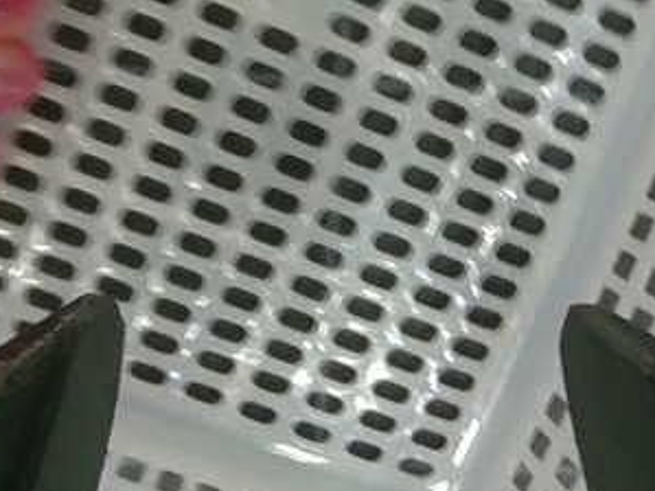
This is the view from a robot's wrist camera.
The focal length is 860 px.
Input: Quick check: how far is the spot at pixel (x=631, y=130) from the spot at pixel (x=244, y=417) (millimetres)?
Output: The distance is about 130 mm.
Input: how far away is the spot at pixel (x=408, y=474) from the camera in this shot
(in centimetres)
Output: 24.6 cm.
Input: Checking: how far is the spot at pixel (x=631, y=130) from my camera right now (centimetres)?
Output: Somewhere near 22.3 cm.
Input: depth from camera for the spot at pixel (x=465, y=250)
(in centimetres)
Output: Its depth is about 23.0 cm.
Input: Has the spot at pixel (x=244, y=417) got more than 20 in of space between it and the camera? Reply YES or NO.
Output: NO
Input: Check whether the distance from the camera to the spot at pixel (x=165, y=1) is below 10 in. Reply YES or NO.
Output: YES
